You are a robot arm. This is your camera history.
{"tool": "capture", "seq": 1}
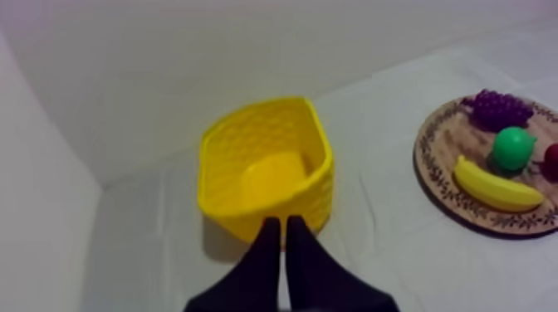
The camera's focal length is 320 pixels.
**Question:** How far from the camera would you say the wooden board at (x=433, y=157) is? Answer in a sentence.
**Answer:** From where the picture was taken, the wooden board at (x=433, y=157) is about 19 in away.

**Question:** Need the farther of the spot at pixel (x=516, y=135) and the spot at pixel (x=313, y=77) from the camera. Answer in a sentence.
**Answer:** For the spot at pixel (x=516, y=135) versus the spot at pixel (x=313, y=77), the deeper object is the spot at pixel (x=313, y=77).

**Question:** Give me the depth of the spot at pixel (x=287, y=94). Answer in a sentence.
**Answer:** The z-distance from the camera to the spot at pixel (x=287, y=94) is 28 in.

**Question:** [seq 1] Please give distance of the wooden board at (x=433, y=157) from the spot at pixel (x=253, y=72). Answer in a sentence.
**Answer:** The distance from the wooden board at (x=433, y=157) to the spot at pixel (x=253, y=72) is 16 in.

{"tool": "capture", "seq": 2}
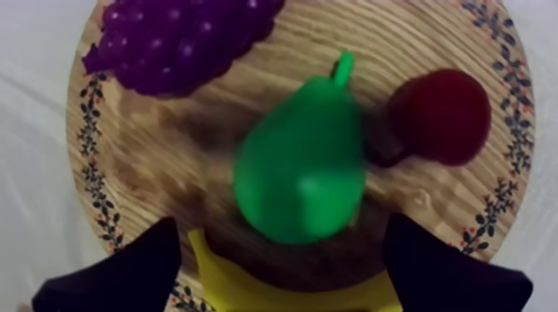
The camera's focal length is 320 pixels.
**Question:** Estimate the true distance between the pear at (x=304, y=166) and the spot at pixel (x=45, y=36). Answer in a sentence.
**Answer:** From the pear at (x=304, y=166) to the spot at pixel (x=45, y=36) it is 10 in.

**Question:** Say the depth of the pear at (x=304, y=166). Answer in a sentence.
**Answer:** The camera is separated from the pear at (x=304, y=166) by 5 in.

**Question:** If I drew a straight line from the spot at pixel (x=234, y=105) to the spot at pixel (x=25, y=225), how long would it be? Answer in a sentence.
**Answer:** The distance from the spot at pixel (x=234, y=105) to the spot at pixel (x=25, y=225) is 10 in.

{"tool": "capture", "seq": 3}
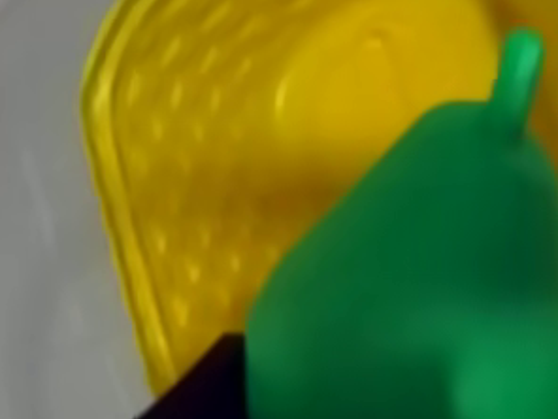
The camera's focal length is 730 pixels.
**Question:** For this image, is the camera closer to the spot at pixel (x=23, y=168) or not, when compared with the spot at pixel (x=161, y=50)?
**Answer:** no

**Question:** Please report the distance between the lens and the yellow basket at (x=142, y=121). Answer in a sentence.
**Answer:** The camera sees the yellow basket at (x=142, y=121) at a depth of 12 in.

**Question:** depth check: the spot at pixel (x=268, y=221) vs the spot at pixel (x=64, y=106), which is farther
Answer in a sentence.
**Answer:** Of the spot at pixel (x=268, y=221) and the spot at pixel (x=64, y=106), the one farther from the camera is the spot at pixel (x=64, y=106).

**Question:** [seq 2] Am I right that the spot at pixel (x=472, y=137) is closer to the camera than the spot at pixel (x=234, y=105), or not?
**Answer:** yes

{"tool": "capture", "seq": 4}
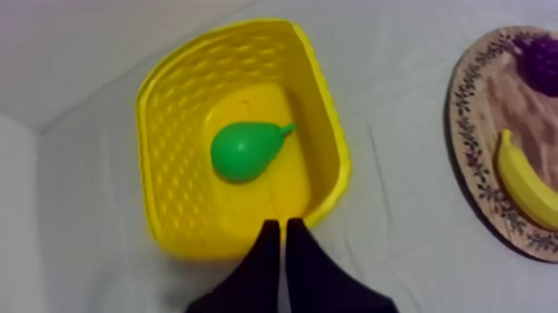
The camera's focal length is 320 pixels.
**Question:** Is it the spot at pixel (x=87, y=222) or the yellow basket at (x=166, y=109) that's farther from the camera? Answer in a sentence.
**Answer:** Of the pair the spot at pixel (x=87, y=222) and the yellow basket at (x=166, y=109), the one farther out is the spot at pixel (x=87, y=222).

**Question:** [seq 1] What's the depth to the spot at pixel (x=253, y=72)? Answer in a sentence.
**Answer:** From where the picture was taken, the spot at pixel (x=253, y=72) is about 27 in away.

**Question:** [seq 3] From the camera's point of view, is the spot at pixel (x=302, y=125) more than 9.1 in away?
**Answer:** yes

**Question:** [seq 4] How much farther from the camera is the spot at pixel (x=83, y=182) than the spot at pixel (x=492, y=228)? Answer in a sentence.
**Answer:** Subtracting the depth of the spot at pixel (x=492, y=228) from that of the spot at pixel (x=83, y=182) gives 6 in.

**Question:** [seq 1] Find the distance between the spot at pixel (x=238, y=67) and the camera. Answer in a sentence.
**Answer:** In camera coordinates, the spot at pixel (x=238, y=67) has a depth of 26 in.

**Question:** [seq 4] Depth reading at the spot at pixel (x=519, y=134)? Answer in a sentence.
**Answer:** The spot at pixel (x=519, y=134) appears at a camera distance of 12 in.

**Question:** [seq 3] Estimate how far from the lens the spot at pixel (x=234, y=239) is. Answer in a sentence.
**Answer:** Seen from the camera, the spot at pixel (x=234, y=239) lies at a depth of 13 in.

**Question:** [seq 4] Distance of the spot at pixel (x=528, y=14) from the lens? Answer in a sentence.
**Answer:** The camera depth at the spot at pixel (x=528, y=14) is 14 in.

